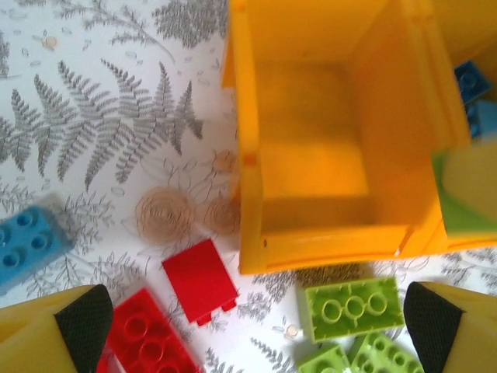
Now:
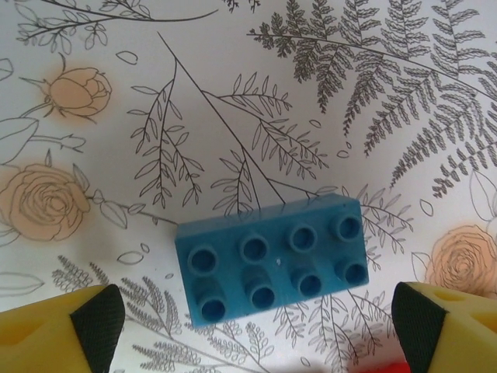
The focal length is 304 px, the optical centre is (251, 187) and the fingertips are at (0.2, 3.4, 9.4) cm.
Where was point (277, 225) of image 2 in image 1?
out of view
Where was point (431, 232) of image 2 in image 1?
[129, 203]
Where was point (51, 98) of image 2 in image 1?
out of view
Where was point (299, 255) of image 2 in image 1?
out of view
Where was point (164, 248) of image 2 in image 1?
out of view
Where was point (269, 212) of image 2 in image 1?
out of view
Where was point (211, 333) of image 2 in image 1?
out of view
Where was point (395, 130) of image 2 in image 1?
[75, 159]
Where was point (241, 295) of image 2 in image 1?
out of view
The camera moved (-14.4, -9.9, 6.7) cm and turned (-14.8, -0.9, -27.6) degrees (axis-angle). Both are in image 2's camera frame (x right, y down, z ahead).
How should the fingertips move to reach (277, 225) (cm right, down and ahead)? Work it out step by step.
In image 1: out of view, so can't triangulate
Estimated depth ≈ 9.8 cm
Right of the camera = (x - centre x) × depth / focal length = (277 - 251) × 9.8 / 304 = 0.8 cm
Down from the camera = (y - centre y) × depth / focal length = (225 - 187) × 9.8 / 304 = 1.2 cm
From the fingertips = (right, down, depth) - fingertips = (0.8, 1.2, 9.8) - (0.2, 3.4, 9.4) = (0.6, -2.2, 0.4) cm
Between the fingers? maybe
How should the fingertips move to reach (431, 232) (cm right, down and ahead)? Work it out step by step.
In image 1: (129, 203)
Lens distortion: small
With the camera's turn undone = (129, 203) rotated by (14.8, 0.9, 27.6) degrees = (155, 66)
Shift in x = 155 - 431 = -276 px
Pixels from centre = 155 - 251 = -96 px
Depth = (focal length × move right - pixels from centre × move ahead) / shift = (304 × (-14.4) - (-96) × 6.7) / (-276) = (-4377.6 - (-643.2)) / (-276) = -3734.4 / (-276) = 13.5 cm
Right of the camera ≈ 8.1 cm
Down from the camera ≈ 2.1 cm
From the fingertips = (right, down, depth) - fingertips = (8.1, 2.1, 13.5) - (0.2, 3.4, 9.4) = (7.9, -1.3, 4.1) cm
Between the fingers? no
